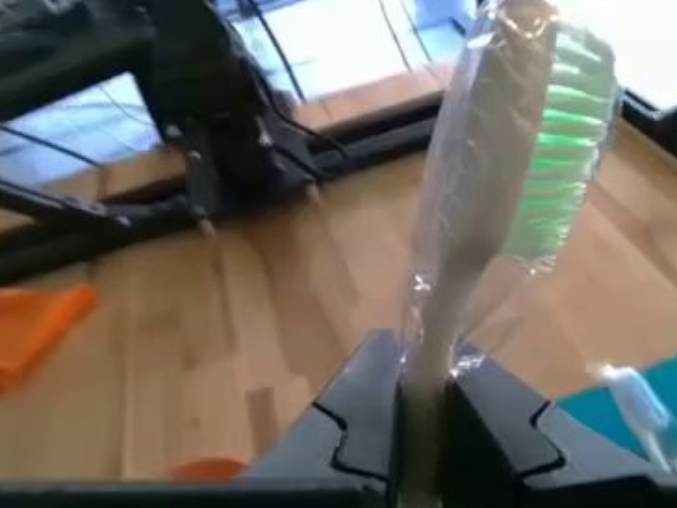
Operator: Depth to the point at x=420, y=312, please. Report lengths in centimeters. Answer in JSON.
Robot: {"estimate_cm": 8.6}
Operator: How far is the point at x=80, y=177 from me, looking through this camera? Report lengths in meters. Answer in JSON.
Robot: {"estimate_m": 0.715}
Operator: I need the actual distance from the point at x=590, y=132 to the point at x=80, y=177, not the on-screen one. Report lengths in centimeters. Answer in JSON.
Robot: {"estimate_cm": 72.0}
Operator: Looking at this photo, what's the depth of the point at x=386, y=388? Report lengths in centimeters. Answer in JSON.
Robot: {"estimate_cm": 7.9}
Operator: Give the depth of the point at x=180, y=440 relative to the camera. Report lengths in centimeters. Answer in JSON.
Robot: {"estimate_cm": 41.1}
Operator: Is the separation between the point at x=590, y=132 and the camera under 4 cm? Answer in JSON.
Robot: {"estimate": false}
